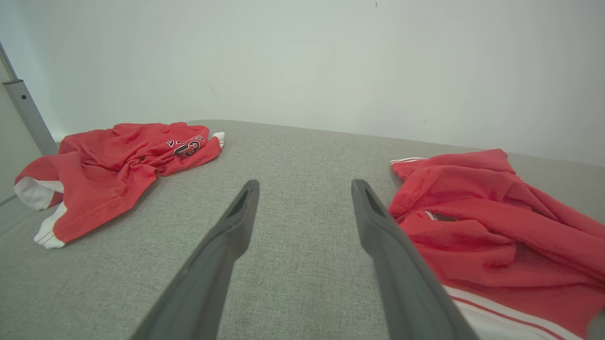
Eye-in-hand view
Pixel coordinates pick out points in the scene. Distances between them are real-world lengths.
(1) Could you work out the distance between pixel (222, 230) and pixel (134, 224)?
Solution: Taking depth into account, pixel (222, 230) and pixel (134, 224) are 21.7cm apart.
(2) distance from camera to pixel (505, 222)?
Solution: From where the picture was taken, pixel (505, 222) is about 19.9cm away.
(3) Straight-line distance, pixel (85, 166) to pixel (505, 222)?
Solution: The direct distance between pixel (85, 166) and pixel (505, 222) works out to 45.8cm.
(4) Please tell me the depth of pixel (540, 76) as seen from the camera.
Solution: Measured from the camera, pixel (540, 76) is 51.9cm away.
